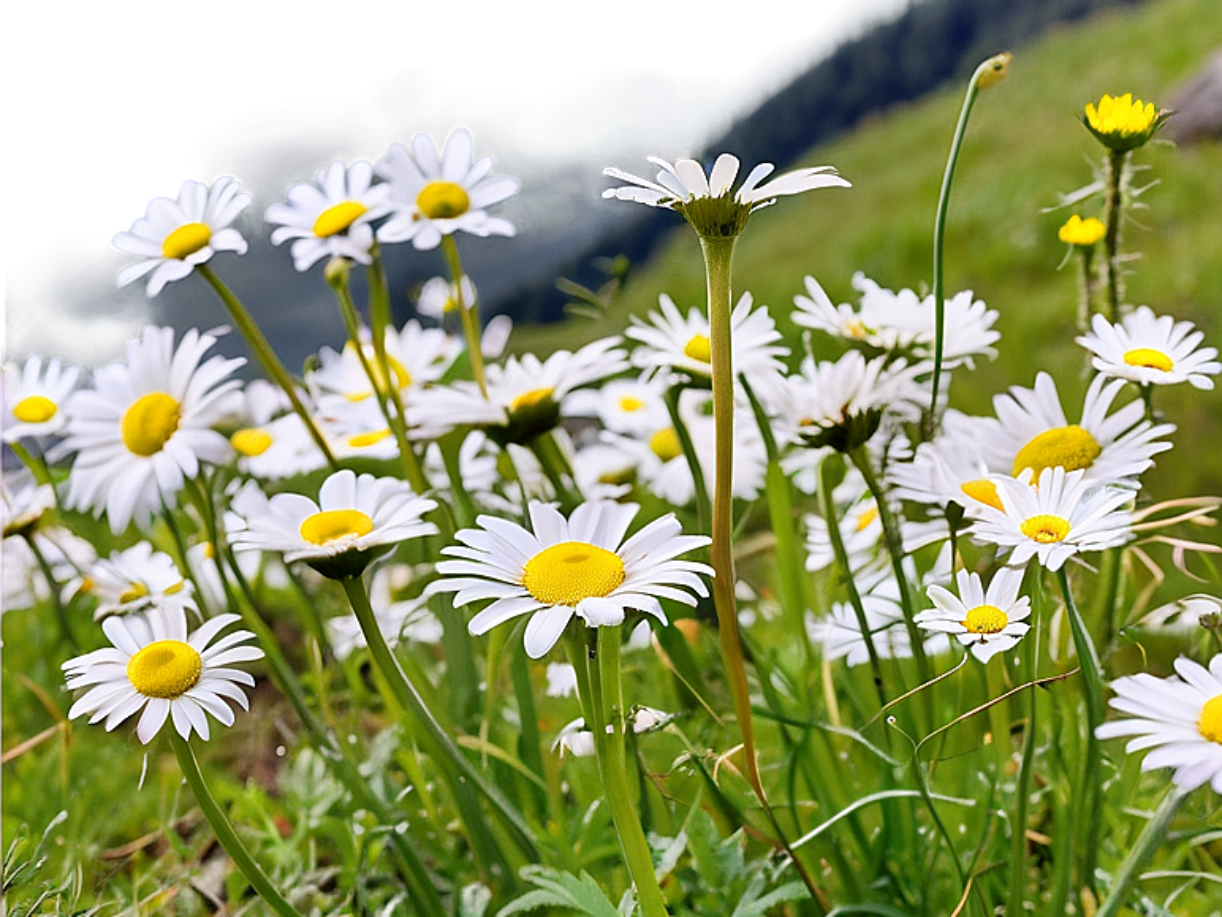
> What's the distance to the thin green stalk located at (645, 868) from the camera position? A rough figure will do. Reply in plain English.
That's 35 cm.
> Does the spot at pixel (434, 197) lie farther from the camera than the green flower stem located at (724, 491)? (yes/no)
Yes
> Please determine whether the spot at pixel (189, 444) is closer to the camera than the daisy with drooping petal located at (572, 570). (yes/no)
No
> Does the gap between the lens and the spot at pixel (1104, 513) exceed 10 cm? (yes/no)
Yes
> What distance separates the spot at pixel (97, 425) from the camera? A rough figure will do. Reply in plain English.
It's roughly 39 cm from the lens.
